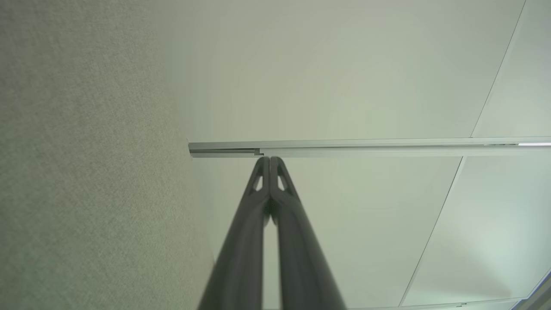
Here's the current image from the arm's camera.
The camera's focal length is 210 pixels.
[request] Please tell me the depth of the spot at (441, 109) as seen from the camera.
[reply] Estimated at 69.2cm.
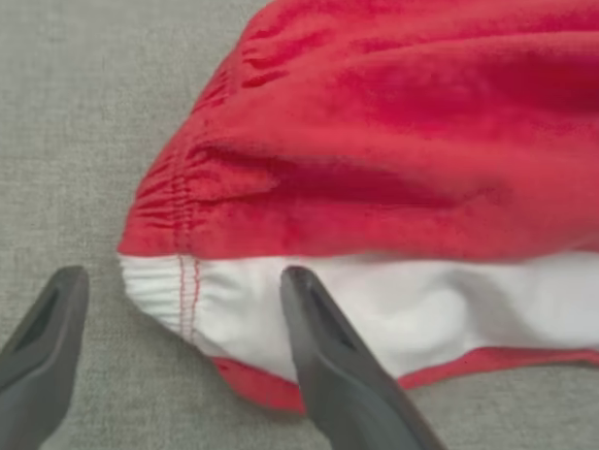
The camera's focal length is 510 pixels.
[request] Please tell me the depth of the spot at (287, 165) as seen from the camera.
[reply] Estimated at 11.4cm.
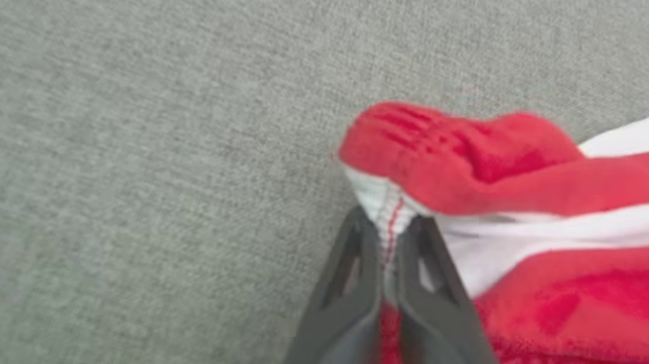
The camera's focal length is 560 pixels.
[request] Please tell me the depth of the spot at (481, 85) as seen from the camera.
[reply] Estimated at 15.7cm.
